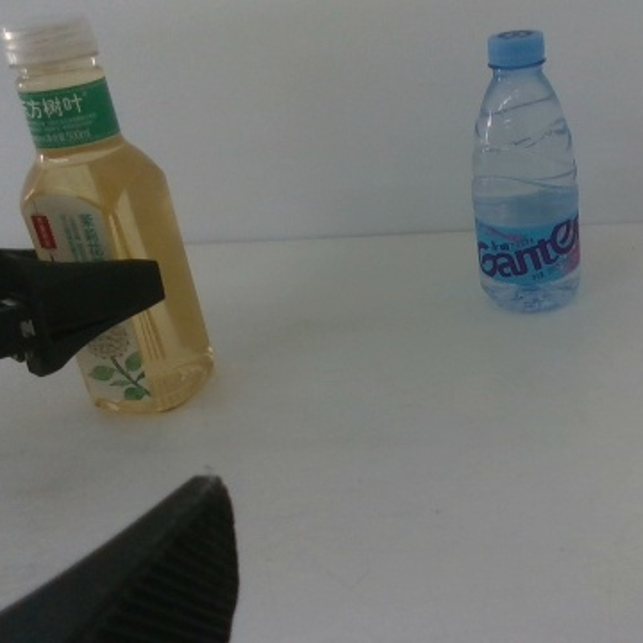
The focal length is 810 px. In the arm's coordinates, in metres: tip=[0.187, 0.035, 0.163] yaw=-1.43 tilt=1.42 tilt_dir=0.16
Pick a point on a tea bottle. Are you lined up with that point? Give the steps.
Tea bottle: at (108, 252)
Spot straight below the gripper: below the picture
Error right in the picture ≈ -0.175 m
Error up in the picture ≈ 0.275 m
Picture right, in the arm's axes = (cos(yaw), sin(yaw)) = (cos(-1.43), sin(-1.43)) = (0.140, -0.990)
Picture up, in the arm's axes = (-sin(yaw), cos(yaw)) = (0.990, 0.140)
Move = error right × picture right + error up × picture up = -0.175 × (0.140, -0.990) + 0.275 × (0.990, 0.140) = (0.248, 0.212) m
Target = tip + move = (0.187, 0.035) + (0.248, 0.212) = (0.435, 0.247) m
Length of the move = √(0.248² + 0.212²) = 0.326 m
Lined up (within 0.02 m)? 0.326 ≥ 0.02, so no
